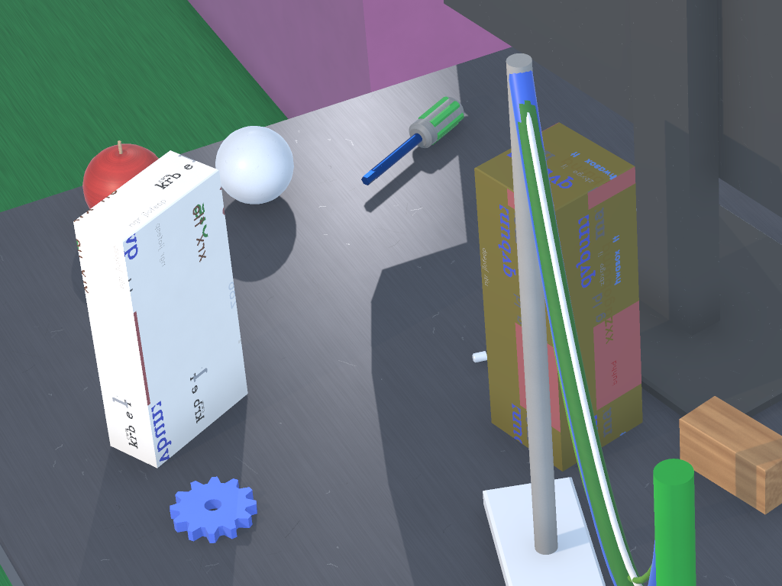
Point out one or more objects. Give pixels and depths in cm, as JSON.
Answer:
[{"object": "block", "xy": [734, 452], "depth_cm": 193.2}, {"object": "box", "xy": [592, 281], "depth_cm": 191.7}]

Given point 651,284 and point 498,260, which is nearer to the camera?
point 498,260

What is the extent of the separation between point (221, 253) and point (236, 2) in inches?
74.26

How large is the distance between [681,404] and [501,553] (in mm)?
185

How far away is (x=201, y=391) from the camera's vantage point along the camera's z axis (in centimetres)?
202.7

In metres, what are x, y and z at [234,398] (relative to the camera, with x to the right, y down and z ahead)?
(-0.104, 0.070, 2.060)

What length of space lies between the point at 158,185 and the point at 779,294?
0.442m

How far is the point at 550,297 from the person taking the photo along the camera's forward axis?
5.490ft

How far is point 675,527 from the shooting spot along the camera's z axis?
138.9 centimetres

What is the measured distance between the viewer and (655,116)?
1995 mm

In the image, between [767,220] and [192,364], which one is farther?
[767,220]

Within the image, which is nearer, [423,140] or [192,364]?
[192,364]

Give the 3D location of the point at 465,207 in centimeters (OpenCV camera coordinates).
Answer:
(5.4, -6.2, 222.5)

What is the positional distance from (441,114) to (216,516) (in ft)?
1.467

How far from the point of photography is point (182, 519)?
1962 mm

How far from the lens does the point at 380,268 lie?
2173 millimetres

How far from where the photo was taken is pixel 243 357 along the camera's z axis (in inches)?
80.78

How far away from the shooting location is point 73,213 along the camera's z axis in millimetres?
2254
